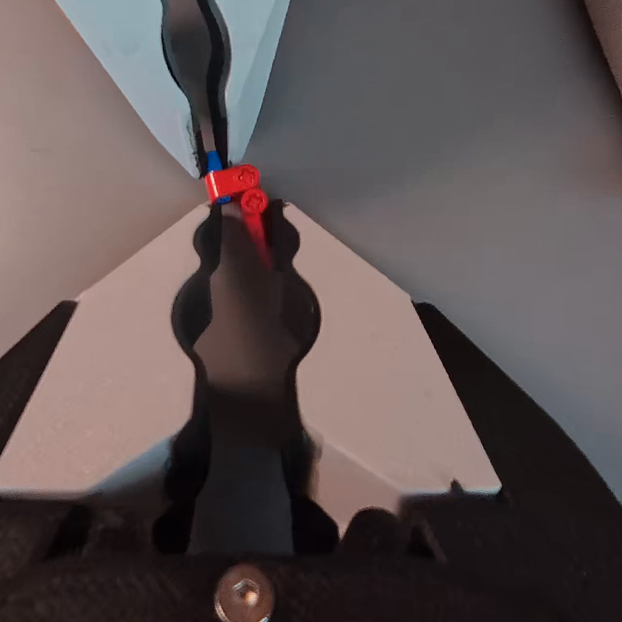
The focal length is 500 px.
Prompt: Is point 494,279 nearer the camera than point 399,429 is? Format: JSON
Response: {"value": false}

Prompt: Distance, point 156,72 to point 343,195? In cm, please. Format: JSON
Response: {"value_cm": 6.8}

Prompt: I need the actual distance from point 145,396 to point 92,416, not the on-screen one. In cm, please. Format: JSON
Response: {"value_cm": 0.8}

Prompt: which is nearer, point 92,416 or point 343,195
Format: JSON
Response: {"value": "point 92,416"}

